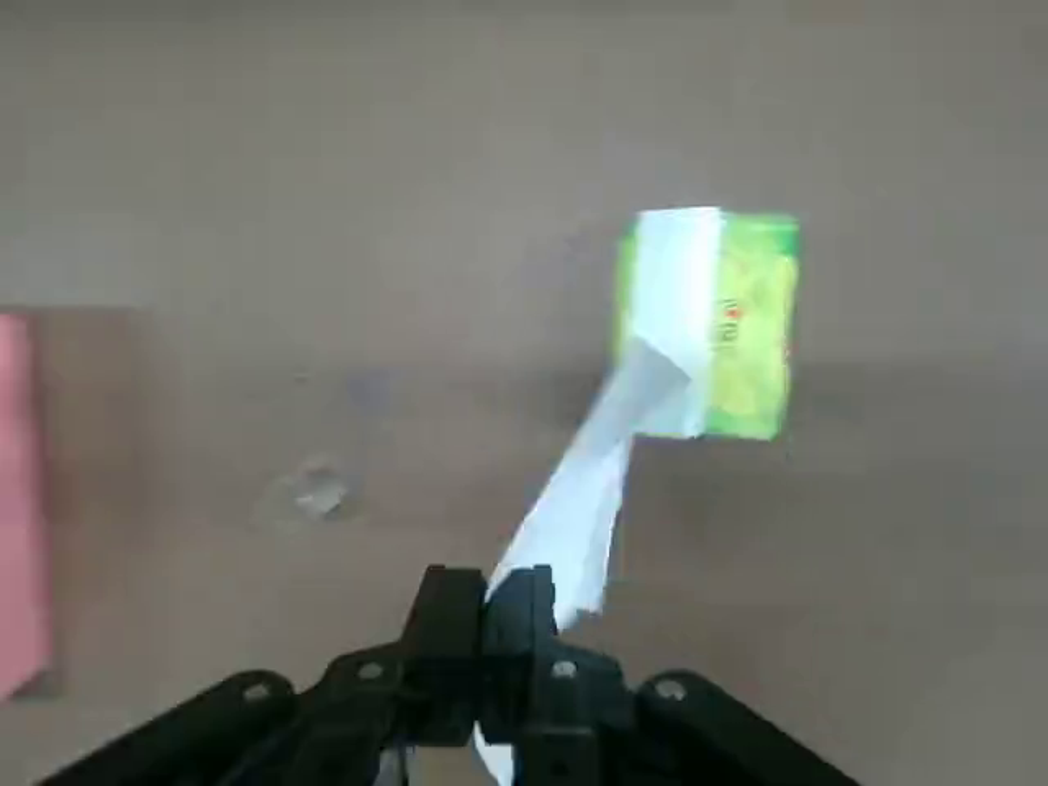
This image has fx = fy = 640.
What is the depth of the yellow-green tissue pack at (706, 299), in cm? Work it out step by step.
Physical size ~ 12.5 cm
Edge pixels: (700, 434), (711, 208)
Apparent size = sqrt((711 - 700)**2 + (434 - 208)**2) = 226 px
Distance from the camera = focal length * physical size / apparent size = 640 * 12.5 / 226 = 35.4 cm
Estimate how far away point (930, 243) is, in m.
0.394
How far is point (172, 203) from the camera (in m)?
0.460
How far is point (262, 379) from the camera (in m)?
0.468
